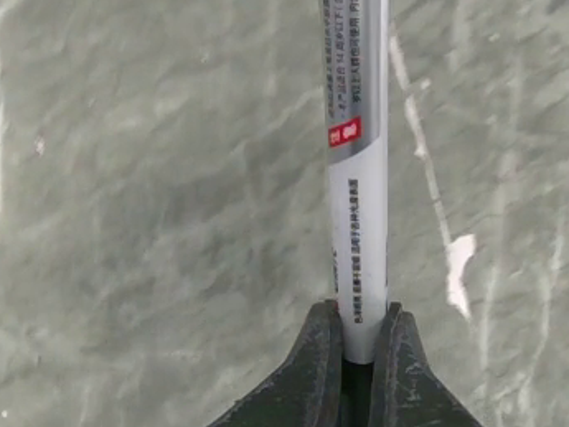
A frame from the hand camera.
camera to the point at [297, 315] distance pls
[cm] 25.1 cm.
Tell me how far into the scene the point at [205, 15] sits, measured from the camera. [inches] 9.6 in.
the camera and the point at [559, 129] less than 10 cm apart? No.
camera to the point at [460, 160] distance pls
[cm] 26.9 cm.
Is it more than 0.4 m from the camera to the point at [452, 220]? No.
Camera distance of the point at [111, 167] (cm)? 23.6 cm.
